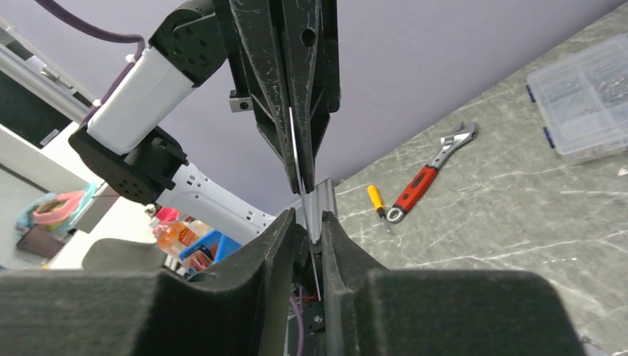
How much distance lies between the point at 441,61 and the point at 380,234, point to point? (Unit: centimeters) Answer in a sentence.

The actual distance between the point at 441,61 and the point at 380,234 is close to 38.6 cm.

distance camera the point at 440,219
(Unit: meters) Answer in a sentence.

The camera is separated from the point at 440,219 by 0.545 m.

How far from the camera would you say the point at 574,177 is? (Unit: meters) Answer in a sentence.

Seen from the camera, the point at 574,177 lies at a depth of 0.443 m.

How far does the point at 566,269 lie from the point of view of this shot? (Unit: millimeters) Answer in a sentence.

Measured from the camera, the point at 566,269 is 380 mm away.

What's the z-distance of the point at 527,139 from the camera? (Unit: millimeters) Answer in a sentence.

The estimated depth of the point at 527,139 from the camera is 534 mm.

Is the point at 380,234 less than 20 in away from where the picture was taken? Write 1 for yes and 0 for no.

0

